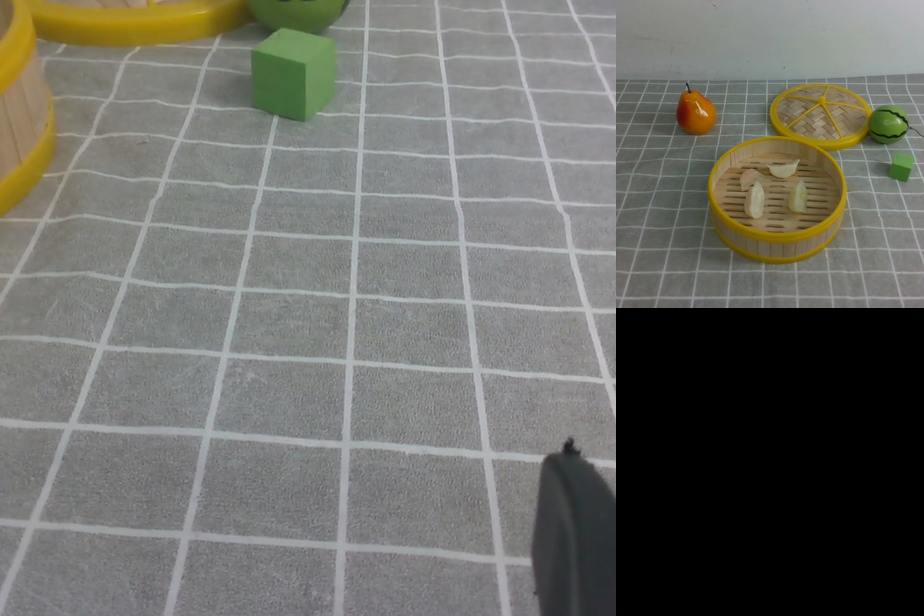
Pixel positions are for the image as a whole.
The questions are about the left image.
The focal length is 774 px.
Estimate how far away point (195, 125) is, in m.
0.439
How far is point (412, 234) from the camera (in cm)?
36.6
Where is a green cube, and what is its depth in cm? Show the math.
Position in the image: (294, 71)
Edge pixels: (252, 72), (335, 76)
Size in pixels = √((335 - 252)² + (76 - 72)²) = 83 px
Real size ≈ 4.8 cm
Distance from the camera = focal length · real size / size in pixels = 774 · 4.8 / 83 = 44.8 cm
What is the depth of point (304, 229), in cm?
36.8
